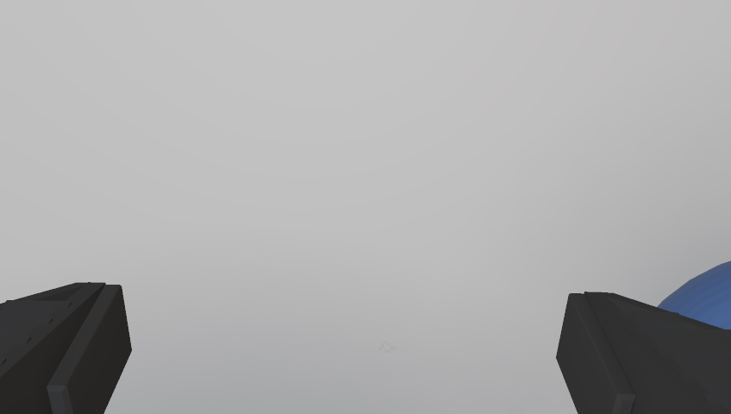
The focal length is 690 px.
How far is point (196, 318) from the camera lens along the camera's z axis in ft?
0.50

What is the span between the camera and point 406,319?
0.499 ft

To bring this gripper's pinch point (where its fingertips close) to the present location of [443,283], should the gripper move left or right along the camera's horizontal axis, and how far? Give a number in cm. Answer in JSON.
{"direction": "right", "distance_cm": 2.0}

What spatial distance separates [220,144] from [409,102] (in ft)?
0.12

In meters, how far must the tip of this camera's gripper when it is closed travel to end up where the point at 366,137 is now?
0.05

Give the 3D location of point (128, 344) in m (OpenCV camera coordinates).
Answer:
(-0.034, 0.019, 0.097)

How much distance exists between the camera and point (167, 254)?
144mm

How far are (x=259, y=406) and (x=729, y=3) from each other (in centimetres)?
12.9

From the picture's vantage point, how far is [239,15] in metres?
0.12

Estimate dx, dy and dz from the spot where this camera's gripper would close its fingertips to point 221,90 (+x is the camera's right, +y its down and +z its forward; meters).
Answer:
(-0.024, -0.038, 0.031)

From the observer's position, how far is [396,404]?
16.3 centimetres

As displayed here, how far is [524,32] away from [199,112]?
0.203 feet

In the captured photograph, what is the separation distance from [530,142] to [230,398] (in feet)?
0.30

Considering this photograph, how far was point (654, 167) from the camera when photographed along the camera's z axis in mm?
135

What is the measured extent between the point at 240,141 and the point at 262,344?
0.05 meters

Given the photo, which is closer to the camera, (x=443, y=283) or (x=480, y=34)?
(x=480, y=34)

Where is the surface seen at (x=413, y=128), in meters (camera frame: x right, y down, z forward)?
(0.009, -0.015, 0.132)

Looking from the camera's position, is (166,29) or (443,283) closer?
(166,29)

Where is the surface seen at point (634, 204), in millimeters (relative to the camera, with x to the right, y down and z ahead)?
(54, 0, 139)

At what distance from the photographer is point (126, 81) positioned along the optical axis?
0.418ft

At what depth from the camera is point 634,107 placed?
0.426 feet

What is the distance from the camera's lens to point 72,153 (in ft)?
0.44

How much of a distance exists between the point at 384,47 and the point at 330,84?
1.2 cm
